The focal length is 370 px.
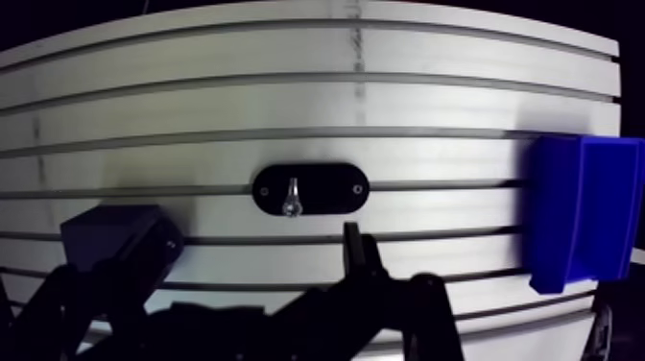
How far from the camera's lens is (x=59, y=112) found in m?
0.311

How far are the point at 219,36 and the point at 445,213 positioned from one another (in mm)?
272

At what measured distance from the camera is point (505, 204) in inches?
13.63

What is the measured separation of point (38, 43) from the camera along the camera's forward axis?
0.292 m

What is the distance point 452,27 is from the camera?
31.2 centimetres

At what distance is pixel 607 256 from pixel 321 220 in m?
0.328

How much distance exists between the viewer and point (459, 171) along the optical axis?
1.106 ft

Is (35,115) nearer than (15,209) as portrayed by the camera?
Yes

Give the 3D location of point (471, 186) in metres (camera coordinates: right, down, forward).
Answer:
(0.153, -0.004, 0.346)

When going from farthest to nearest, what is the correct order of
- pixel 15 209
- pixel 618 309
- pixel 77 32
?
pixel 618 309, pixel 15 209, pixel 77 32

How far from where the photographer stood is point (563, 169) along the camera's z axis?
11.37 inches

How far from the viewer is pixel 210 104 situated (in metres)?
0.317

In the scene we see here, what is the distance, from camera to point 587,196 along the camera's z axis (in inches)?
13.66

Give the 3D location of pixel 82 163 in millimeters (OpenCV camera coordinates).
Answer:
(-245, -28, 323)

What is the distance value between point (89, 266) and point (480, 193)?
374 millimetres

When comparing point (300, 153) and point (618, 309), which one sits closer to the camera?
point (300, 153)

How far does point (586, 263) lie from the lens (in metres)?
0.340

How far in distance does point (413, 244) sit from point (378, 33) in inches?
8.00

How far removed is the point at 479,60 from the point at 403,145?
0.116 m

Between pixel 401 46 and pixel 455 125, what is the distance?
0.089 metres

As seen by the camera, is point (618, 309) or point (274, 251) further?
point (618, 309)

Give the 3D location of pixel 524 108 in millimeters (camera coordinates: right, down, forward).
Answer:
(209, -84, 325)

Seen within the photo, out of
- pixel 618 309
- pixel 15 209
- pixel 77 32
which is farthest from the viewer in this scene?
pixel 618 309
